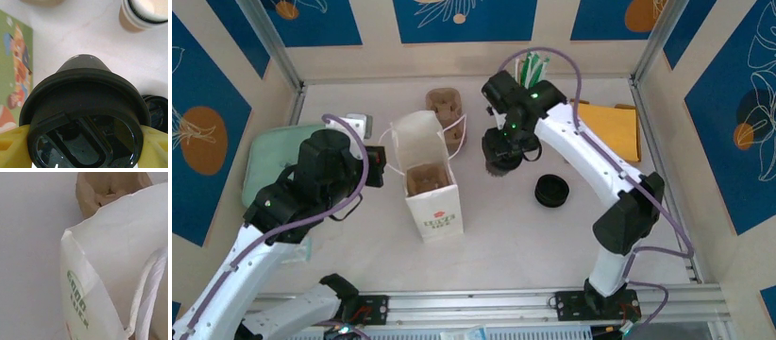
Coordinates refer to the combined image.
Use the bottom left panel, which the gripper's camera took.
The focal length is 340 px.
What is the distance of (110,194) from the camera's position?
1.772 feet

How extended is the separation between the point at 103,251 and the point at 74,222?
0.315m

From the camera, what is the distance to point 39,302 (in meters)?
0.469

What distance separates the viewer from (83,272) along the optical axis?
19.7 centimetres

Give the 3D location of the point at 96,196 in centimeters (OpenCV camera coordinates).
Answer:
(2.1, -9.1, 53.2)

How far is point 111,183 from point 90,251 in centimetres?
31.6

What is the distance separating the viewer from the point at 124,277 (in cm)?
27.1

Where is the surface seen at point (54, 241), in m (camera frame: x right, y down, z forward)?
(-0.043, -0.022, 0.530)

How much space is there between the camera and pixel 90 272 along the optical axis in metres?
0.195

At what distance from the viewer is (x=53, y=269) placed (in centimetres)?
50.0

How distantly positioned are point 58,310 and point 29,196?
213mm

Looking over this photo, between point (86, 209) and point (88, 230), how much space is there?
10.16 inches

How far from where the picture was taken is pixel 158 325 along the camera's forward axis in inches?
15.20

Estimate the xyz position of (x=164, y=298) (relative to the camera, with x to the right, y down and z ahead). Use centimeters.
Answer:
(8.2, 4.3, 33.8)

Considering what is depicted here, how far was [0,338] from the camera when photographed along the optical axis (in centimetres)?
43.8

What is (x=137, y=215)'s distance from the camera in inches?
9.33
